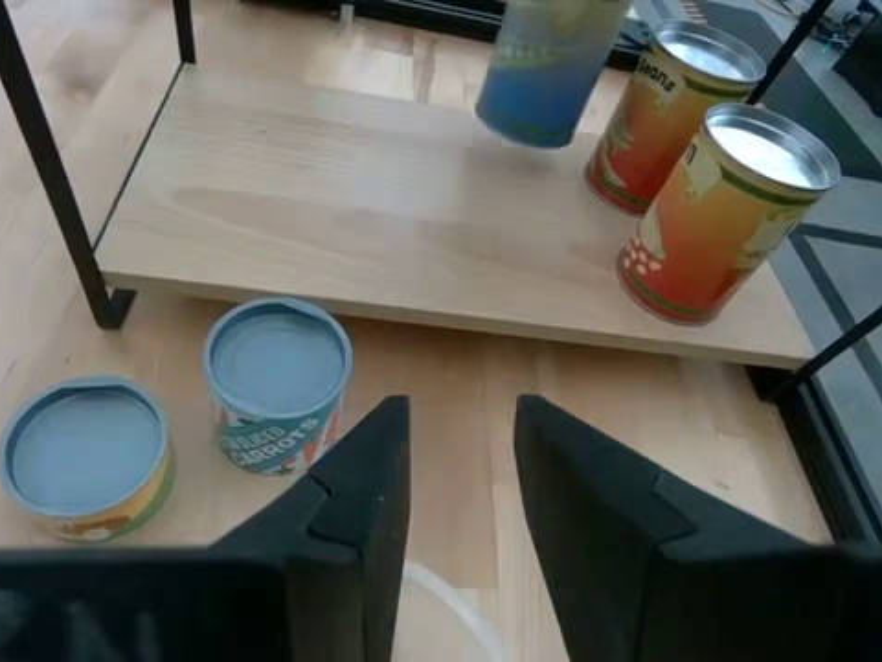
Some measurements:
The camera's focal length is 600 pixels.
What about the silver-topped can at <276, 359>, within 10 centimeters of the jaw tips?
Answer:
no
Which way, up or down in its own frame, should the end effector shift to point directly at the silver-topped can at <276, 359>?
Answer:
down
